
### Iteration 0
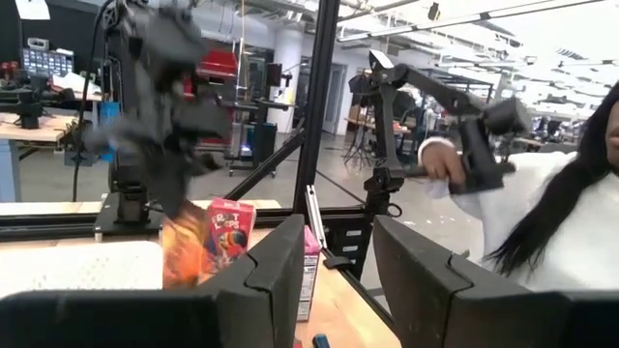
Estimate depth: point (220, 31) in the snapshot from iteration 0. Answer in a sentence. Point (220, 31) in the snapshot from iteration 0 lies at roughly 4.46 metres from the camera.

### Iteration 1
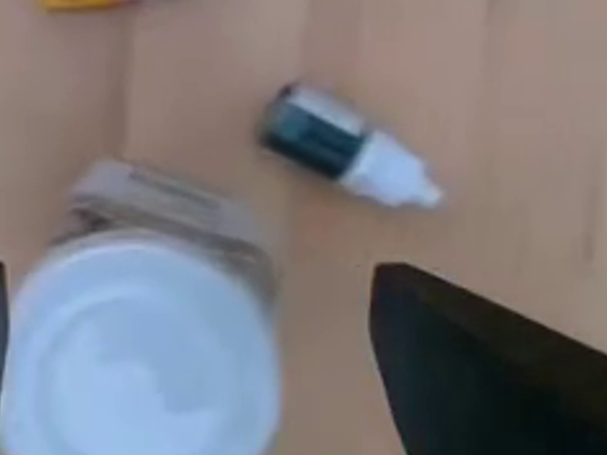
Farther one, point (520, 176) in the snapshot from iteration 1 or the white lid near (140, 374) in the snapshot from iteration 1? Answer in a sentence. For point (520, 176) in the snapshot from iteration 1 versus the white lid near (140, 374) in the snapshot from iteration 1, the deeper object is point (520, 176) in the snapshot from iteration 1.
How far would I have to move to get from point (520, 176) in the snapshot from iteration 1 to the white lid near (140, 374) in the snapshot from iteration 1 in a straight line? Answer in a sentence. In the real scene, point (520, 176) in the snapshot from iteration 1 and the white lid near (140, 374) in the snapshot from iteration 1 are separated by 0.15 metres, point to point.
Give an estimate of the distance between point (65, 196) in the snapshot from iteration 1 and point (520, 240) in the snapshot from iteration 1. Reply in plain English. Straight-line distance, point (65, 196) in the snapshot from iteration 1 to point (520, 240) in the snapshot from iteration 1: 0.13 metres.
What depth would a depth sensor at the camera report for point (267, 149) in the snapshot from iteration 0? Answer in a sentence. Point (267, 149) in the snapshot from iteration 0 sits 4.25 metres from the camera.
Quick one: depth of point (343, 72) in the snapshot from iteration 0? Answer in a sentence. From where the picture was taken, point (343, 72) in the snapshot from iteration 0 is about 5.03 metres away.
